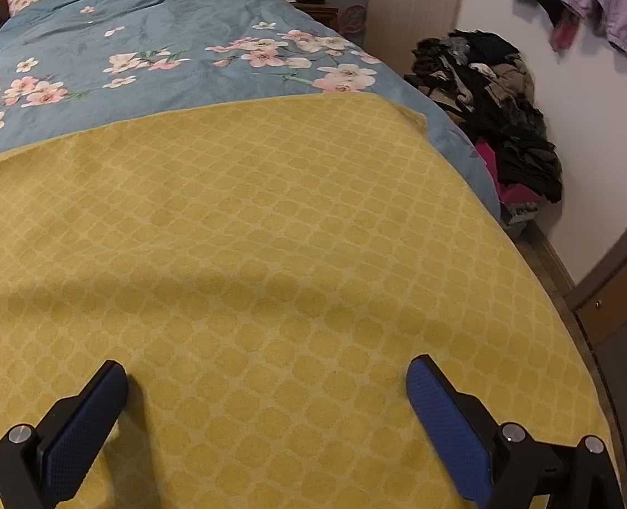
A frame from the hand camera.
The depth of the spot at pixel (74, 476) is 2.1 inches.
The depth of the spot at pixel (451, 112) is 44.3 inches.
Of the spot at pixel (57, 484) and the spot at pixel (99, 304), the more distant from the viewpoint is the spot at pixel (99, 304).
